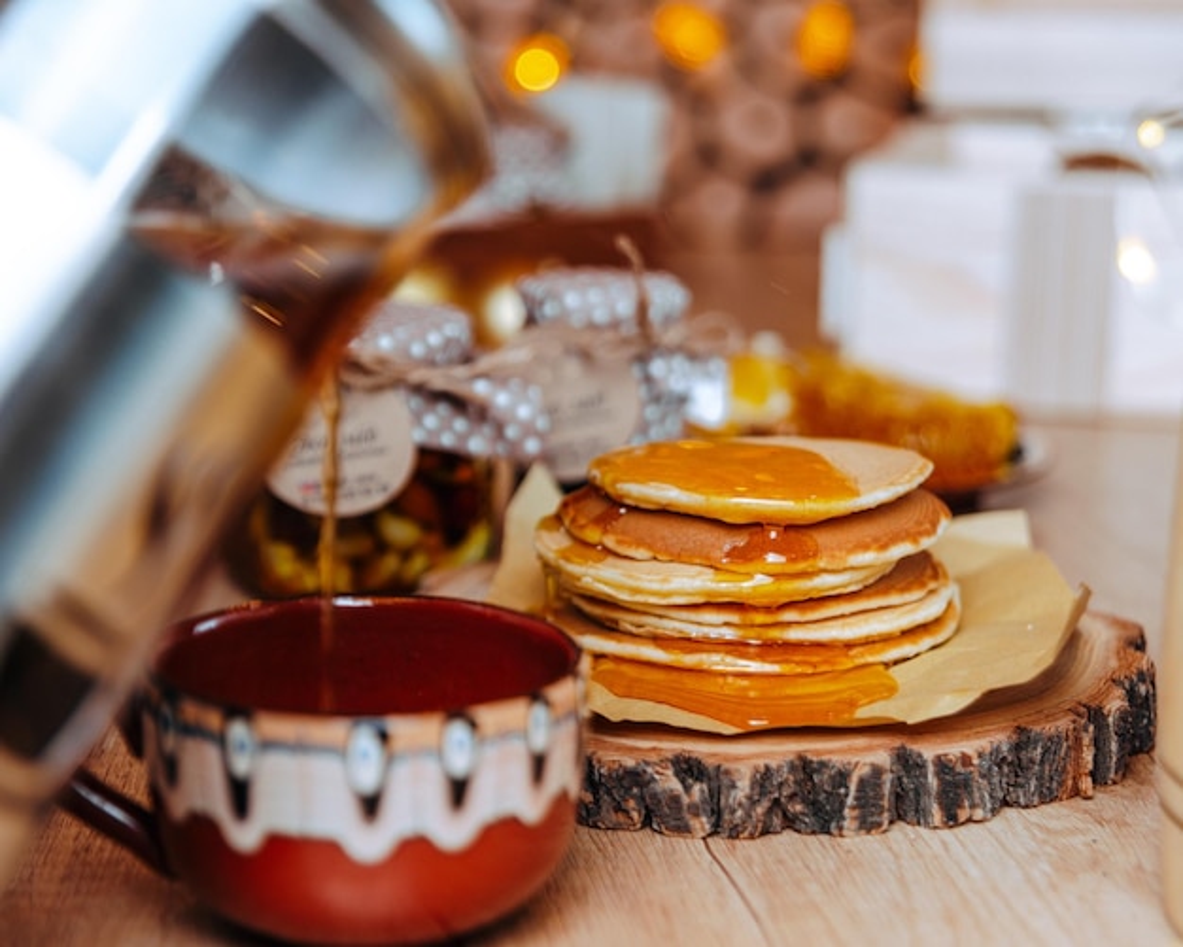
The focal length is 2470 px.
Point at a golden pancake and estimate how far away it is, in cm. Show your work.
Position in the image: (762, 651)
Edge pixels: (581, 647), (951, 636)
Apparent size = sqrt((951 - 581)^2 + (647 - 636)^2) = 370 px
True size ≈ 9.8 cm
Distance = focal length * true size / apparent size = 2470 * 9.8 / 370 = 65.4 cm
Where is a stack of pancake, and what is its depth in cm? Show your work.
Position in the image: (751, 577)
Edge pixels: (550, 585), (943, 569)
Apparent size = sqrt((943 - 550)^2 + (585 - 569)^2) = 393 px
True size ≈ 10.4 cm
Distance = focal length * true size / apparent size = 2470 * 10.4 / 393 = 65.4 cm
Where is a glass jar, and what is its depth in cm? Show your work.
Position in the image: (388, 467)
Edge pixels: (282, 596), (471, 335)
Apparent size = sqrt((471 - 282)^2 + (596 - 335)^2) = 322 px
True size ≈ 10.6 cm
Distance = focal length * true size / apparent size = 2470 * 10.6 / 322 = 81.3 cm
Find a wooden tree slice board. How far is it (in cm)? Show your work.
Position in the image: (892, 760)
Edge pixels: (581, 811), (1153, 715)
Apparent size = sqrt((1153 - 581)^2 + (811 - 715)^2) = 580 px
True size ≈ 14.5 cm
Distance = focal length * true size / apparent size = 2470 * 14.5 / 580 = 61.8 cm
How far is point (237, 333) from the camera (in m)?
0.46
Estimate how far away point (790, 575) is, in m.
0.64
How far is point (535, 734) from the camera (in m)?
0.53
